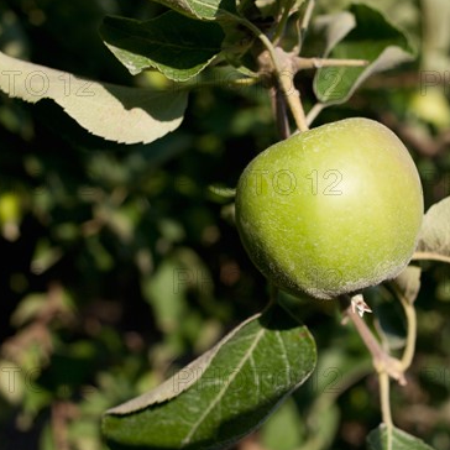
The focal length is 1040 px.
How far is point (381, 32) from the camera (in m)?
0.430
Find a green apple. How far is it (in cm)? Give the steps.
Location: (331, 209)
Opposite edges: (245, 246), (416, 169)
Size in pixels = √((416 - 245)² + (246 - 169)²) = 188 px
True size ≈ 6.1 cm
Depth = focal length · true size / size in pixels = 1040 · 6.1 / 188 = 33.7 cm
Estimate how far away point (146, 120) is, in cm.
36.9
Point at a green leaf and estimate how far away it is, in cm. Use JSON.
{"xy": [92, 99], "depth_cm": 36.2}
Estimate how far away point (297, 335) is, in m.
0.391
